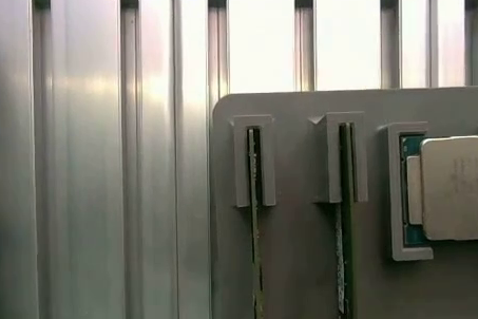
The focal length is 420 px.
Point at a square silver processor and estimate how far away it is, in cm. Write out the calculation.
Position in the image: (466, 195)
Endpoints: (464, 136), (468, 239)
Span in pixels = √((468 − 464)² + (239 − 136)²) = 103 px
True span ≈ 4.3 cm
Distance = focal length × true span / span in pixels = 420 × 4.3 / 103 = 17.5 cm
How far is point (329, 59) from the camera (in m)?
0.191
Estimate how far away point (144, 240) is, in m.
0.192
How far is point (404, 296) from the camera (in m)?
0.186
